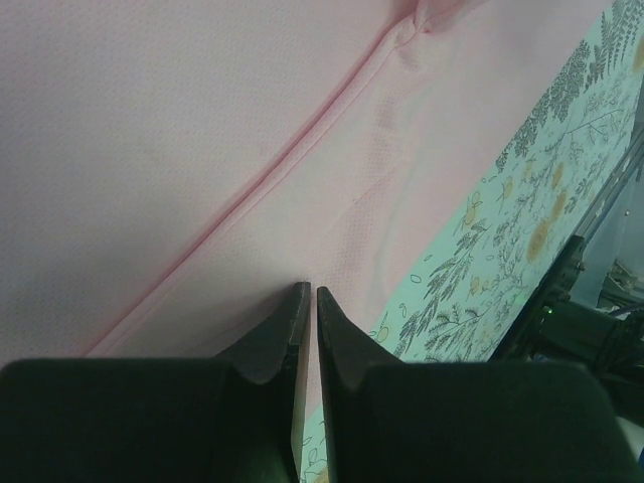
Measured from the camera, the farther of the spot at pixel 273,371 and the spot at pixel 165,269 is the spot at pixel 165,269.
Measured from the camera, the farther of the spot at pixel 217,233 and the spot at pixel 495,93 is the spot at pixel 495,93.
Measured from the camera, the farther of the spot at pixel 628,263 and the spot at pixel 381,252 is the spot at pixel 628,263.
From where the picture was taken, the spot at pixel 278,192 is about 0.128 m away.
The Euclidean distance from the spot at pixel 273,371 to the spot at pixel 495,93 measures 0.195 m.
The straight-line distance between the spot at pixel 278,192 and the spot at pixel 217,233 is 0.024 m.
In the real scene, the spot at pixel 628,263 and the spot at pixel 381,252 are separated by 0.654 m, point to point.
